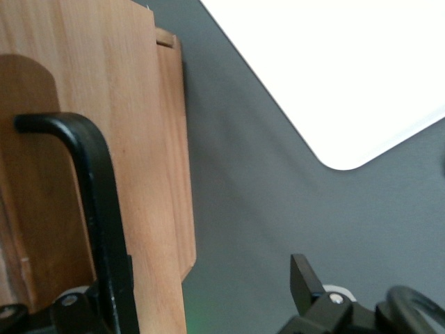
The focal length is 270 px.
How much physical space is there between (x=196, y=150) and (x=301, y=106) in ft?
0.515

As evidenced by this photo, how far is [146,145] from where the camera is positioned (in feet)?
0.613

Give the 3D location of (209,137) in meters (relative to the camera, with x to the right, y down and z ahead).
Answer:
(-0.023, -0.043, 0.377)

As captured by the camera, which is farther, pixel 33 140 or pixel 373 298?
pixel 373 298

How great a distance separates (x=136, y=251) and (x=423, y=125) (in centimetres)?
31.1

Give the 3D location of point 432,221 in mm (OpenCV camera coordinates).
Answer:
(243, 63, 311)

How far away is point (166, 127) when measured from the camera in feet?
1.057

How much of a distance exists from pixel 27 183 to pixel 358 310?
138mm

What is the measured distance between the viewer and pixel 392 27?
0.275m

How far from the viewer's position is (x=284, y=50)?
0.314 meters

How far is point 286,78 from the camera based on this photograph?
1.054ft

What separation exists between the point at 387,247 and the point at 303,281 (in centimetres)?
29.0

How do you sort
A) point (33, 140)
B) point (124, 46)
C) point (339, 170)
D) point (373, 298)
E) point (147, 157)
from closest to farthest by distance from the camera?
point (33, 140), point (124, 46), point (147, 157), point (339, 170), point (373, 298)

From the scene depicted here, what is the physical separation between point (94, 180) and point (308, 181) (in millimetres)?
295

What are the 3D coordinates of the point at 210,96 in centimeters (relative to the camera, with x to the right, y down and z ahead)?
(-2.0, -9.5, 36.1)

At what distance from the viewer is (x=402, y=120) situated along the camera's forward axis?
0.961 ft

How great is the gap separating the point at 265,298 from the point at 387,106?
12.66 inches

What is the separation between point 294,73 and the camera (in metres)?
0.317

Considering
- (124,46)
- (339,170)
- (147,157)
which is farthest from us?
(339,170)

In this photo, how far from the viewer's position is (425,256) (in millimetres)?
324

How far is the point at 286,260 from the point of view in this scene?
38.8cm

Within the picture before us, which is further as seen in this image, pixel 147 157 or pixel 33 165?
pixel 147 157

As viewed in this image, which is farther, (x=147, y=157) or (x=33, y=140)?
(x=147, y=157)
